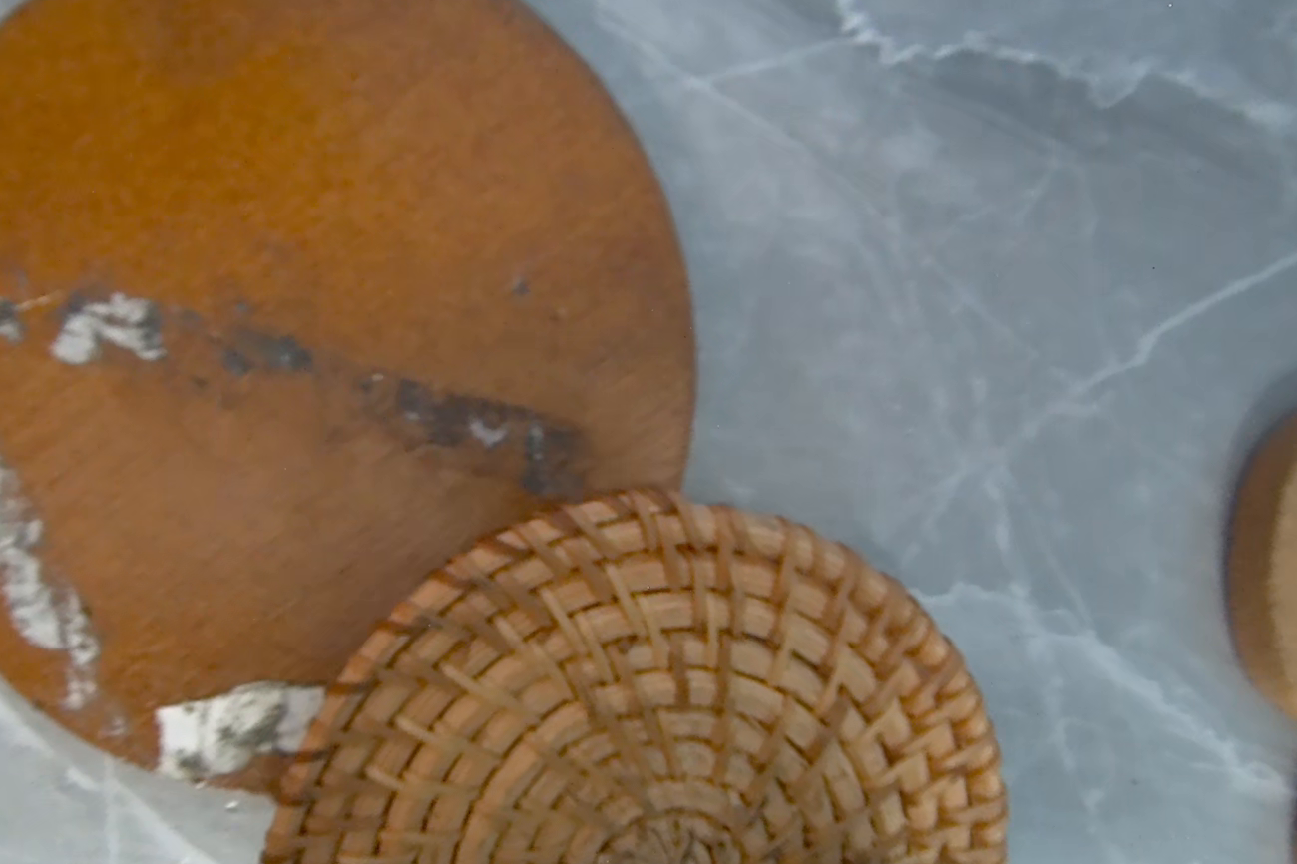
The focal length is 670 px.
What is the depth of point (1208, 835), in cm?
11.1
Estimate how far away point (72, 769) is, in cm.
10.3
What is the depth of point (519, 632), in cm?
8.3
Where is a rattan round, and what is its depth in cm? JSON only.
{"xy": [627, 774], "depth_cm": 8.6}
